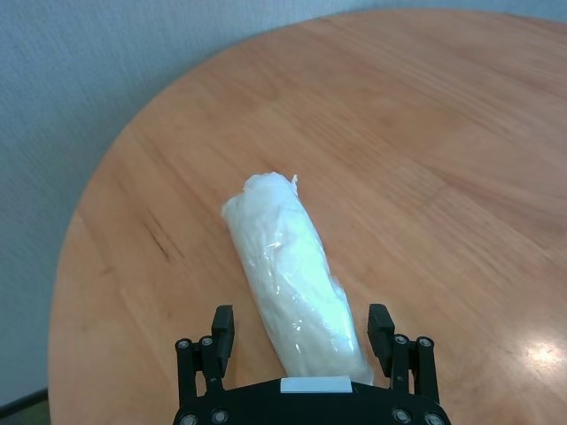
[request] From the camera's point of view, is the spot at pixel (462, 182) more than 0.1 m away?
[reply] Yes
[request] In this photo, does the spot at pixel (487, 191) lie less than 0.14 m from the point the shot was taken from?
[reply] No
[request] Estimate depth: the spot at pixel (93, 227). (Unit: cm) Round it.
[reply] It's 25 cm away.
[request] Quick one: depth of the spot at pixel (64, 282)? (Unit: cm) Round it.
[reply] It's 22 cm away.
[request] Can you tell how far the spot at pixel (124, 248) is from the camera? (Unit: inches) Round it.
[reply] The depth is 9 in.
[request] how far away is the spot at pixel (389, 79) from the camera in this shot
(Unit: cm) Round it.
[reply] About 34 cm from the camera.
